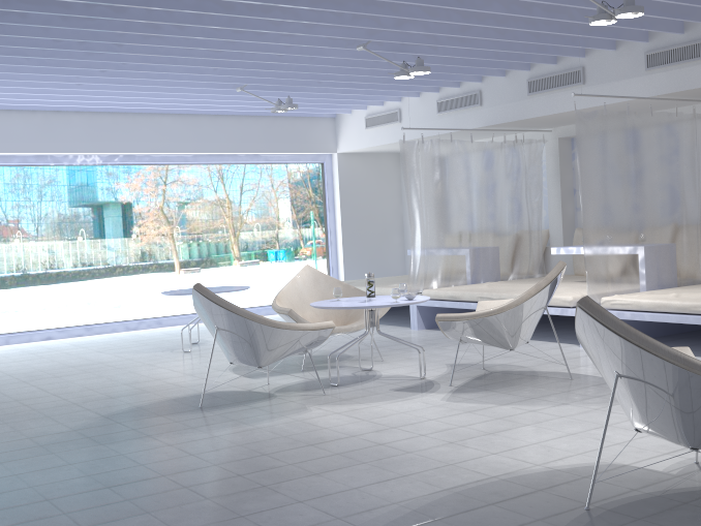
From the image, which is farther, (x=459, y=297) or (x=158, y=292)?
(x=158, y=292)

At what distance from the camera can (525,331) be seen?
579 centimetres

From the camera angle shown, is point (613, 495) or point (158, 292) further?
point (158, 292)

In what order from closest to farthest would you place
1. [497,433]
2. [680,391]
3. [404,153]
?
[680,391] < [497,433] < [404,153]

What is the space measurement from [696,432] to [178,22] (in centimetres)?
437

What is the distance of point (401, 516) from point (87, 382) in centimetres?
412

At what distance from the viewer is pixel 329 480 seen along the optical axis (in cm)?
382

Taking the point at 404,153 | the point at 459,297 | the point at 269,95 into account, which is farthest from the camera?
the point at 269,95

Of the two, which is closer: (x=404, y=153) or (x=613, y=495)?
(x=613, y=495)

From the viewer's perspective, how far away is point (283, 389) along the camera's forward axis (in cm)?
607

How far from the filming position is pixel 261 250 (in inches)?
519

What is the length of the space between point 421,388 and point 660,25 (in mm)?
3609

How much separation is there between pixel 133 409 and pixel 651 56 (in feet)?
16.6

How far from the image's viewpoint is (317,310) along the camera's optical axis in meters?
7.33

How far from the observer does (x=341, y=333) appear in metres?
6.96

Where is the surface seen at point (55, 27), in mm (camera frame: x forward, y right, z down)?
(6025, -1930, -1542)

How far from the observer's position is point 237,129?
434 inches

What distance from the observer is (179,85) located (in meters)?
8.71

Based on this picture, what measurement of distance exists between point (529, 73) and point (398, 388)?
4220mm

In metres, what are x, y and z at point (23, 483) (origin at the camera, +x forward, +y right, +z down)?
(4.07, -1.44, 0.97)

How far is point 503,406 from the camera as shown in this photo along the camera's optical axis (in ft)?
16.7

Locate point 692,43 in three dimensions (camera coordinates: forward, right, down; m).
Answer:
(7.27, 2.73, -1.75)

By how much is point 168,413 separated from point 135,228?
7.08 meters
